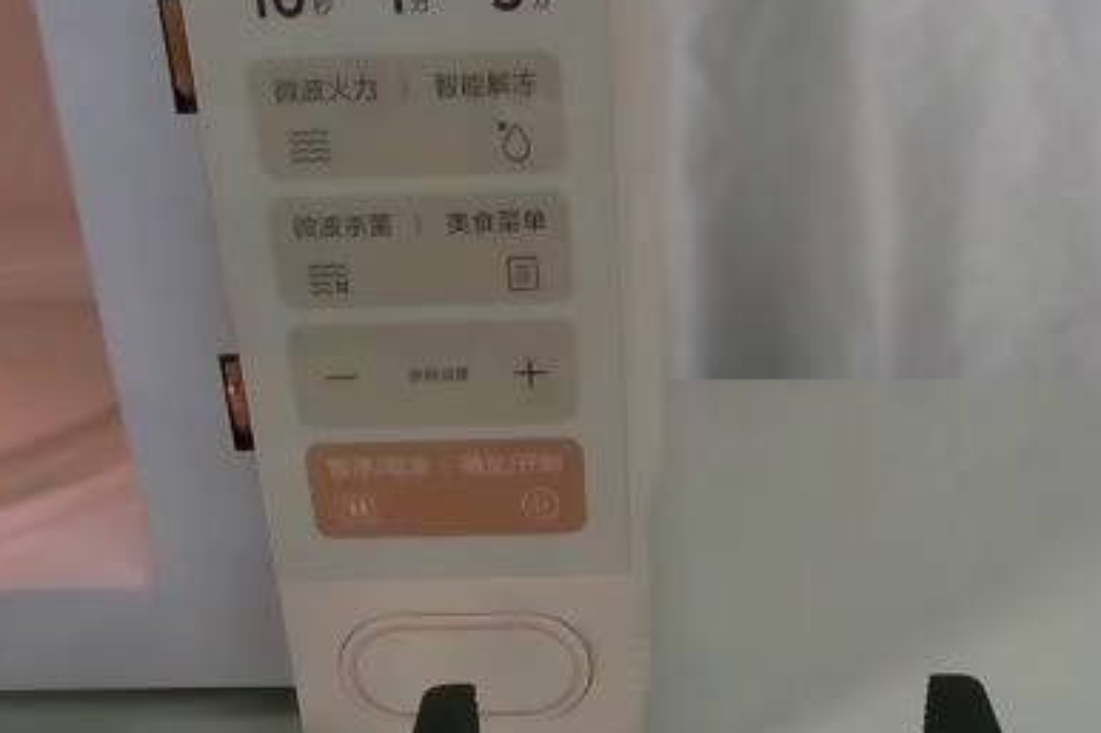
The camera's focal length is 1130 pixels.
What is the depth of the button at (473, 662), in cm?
26.0
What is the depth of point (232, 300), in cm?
22.4
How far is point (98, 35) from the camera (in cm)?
20.6
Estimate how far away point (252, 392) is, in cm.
23.2
